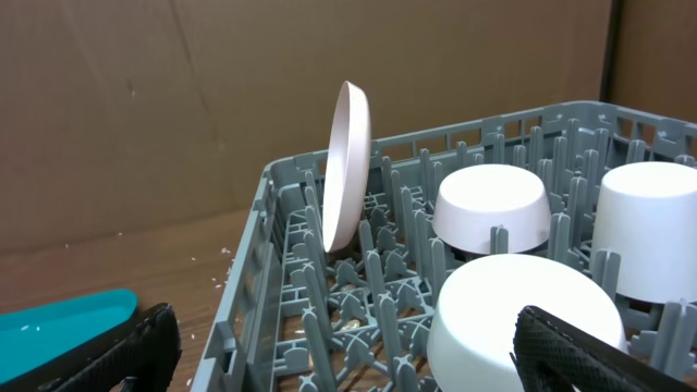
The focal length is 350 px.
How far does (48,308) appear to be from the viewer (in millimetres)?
426

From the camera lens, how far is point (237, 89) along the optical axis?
55.3cm

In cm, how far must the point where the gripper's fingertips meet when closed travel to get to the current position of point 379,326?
23.2

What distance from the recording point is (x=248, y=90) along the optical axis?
1.824 feet

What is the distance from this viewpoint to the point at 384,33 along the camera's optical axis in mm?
543

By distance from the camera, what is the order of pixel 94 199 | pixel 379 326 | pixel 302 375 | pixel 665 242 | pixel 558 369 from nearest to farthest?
pixel 558 369 → pixel 665 242 → pixel 302 375 → pixel 379 326 → pixel 94 199

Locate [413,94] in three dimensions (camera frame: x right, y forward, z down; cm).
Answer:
(11.2, 58.6, -16.7)

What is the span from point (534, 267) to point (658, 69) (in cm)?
53.4

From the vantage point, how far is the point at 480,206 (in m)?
0.321

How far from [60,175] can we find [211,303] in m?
0.392

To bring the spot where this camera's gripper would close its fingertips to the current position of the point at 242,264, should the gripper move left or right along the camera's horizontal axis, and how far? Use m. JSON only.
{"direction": "left", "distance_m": 0.084}

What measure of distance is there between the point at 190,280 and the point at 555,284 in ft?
1.363

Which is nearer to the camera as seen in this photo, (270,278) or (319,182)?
(270,278)

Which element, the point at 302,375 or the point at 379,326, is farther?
the point at 379,326

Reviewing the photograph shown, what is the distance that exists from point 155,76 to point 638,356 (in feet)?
2.109

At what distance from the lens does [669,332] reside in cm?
19.8

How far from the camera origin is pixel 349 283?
1.261ft

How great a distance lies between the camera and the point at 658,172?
252mm

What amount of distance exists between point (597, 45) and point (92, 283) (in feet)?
2.856

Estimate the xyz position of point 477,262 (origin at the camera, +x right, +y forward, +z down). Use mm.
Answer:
(92, 245, 48)

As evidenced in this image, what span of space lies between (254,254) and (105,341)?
25.4 cm

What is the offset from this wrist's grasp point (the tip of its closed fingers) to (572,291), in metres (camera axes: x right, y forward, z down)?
(0.133, 0.111, 0.022)

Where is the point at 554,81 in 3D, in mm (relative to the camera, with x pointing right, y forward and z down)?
(361, 604, -196)

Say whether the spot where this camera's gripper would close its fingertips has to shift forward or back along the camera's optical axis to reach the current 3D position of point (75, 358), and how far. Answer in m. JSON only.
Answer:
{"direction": "back", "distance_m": 0.031}

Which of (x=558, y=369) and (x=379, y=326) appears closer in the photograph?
(x=558, y=369)

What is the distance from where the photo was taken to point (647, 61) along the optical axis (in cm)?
55.6

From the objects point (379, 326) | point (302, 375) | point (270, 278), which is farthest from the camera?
point (270, 278)
